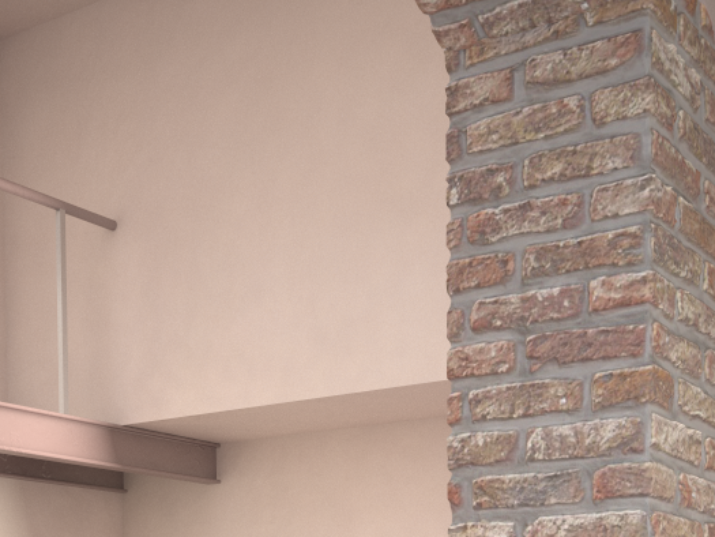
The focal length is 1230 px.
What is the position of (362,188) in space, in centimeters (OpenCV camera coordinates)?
(3, -31, 555)

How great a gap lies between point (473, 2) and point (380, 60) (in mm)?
3285

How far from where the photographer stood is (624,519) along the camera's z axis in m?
2.02

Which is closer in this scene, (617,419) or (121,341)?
(617,419)

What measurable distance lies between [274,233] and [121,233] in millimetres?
951

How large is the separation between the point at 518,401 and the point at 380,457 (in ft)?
12.7

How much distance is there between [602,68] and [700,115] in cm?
26

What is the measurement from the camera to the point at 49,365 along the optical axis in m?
6.49

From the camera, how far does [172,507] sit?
6745 mm

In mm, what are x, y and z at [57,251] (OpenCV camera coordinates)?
(-1364, -54, 6087)

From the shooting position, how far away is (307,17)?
593 centimetres

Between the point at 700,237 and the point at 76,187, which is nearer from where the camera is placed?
the point at 700,237

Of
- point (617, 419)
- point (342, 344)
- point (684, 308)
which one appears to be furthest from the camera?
point (342, 344)

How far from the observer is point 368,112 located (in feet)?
18.4

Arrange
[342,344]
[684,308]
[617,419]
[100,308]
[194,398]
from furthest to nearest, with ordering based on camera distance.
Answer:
[100,308] → [194,398] → [342,344] → [684,308] → [617,419]

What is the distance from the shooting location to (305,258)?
565 cm

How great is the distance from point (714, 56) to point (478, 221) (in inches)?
21.5

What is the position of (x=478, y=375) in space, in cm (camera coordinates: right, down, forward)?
(21, 18, 226)

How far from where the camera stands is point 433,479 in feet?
19.1

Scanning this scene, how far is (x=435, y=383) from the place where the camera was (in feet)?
16.9

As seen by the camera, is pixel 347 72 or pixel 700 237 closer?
pixel 700 237

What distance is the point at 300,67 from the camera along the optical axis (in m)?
5.89

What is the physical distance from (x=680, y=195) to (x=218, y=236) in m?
3.89
